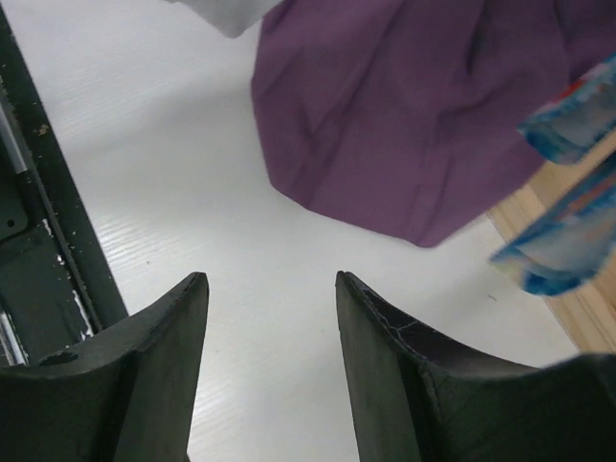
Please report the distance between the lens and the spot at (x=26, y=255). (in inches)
13.5 in.
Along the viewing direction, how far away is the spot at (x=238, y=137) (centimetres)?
38.0 cm or so.
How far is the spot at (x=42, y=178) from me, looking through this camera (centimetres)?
About 35.4 cm.
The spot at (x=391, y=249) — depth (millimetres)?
That's 390 mm.
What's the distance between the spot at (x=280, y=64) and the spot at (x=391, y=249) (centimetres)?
Estimated: 19.3 cm.
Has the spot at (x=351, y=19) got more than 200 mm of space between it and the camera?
Yes.
